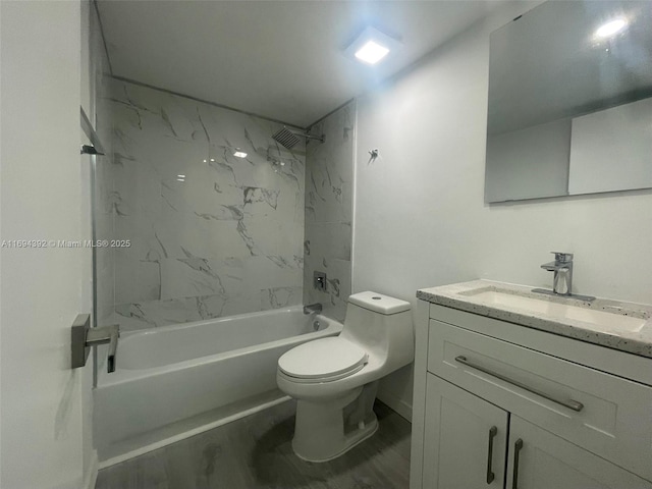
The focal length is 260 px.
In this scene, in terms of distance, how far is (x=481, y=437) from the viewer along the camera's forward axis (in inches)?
33.2

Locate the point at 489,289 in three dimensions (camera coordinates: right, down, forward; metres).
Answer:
(0.73, 0.20, 1.17)

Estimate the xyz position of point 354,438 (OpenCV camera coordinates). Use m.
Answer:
(0.16, 1.08, 1.47)

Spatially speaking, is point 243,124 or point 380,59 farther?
point 243,124

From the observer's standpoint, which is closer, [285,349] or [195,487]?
[195,487]

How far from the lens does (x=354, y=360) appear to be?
4.52 ft

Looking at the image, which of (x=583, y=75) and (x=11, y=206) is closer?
(x=11, y=206)

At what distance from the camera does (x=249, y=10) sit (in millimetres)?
1266

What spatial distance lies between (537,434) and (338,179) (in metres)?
1.89

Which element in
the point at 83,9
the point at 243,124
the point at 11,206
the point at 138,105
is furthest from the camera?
the point at 243,124

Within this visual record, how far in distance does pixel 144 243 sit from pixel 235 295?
0.82 meters

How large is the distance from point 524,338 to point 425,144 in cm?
117

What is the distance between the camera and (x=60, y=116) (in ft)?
1.37

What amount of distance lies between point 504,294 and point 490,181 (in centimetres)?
53

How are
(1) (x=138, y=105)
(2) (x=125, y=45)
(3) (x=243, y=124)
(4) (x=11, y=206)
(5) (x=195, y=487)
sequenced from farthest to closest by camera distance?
(3) (x=243, y=124)
(1) (x=138, y=105)
(2) (x=125, y=45)
(5) (x=195, y=487)
(4) (x=11, y=206)

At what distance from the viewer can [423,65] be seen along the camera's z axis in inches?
60.8

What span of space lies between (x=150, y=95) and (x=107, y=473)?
2316 mm

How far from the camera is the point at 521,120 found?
117 centimetres

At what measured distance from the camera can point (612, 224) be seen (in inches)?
36.7

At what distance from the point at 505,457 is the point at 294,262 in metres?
2.12

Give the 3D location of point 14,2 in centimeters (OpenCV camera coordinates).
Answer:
(-33, -26, 28)

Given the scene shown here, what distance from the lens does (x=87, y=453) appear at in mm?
1098

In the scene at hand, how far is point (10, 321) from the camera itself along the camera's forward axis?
0.90 feet
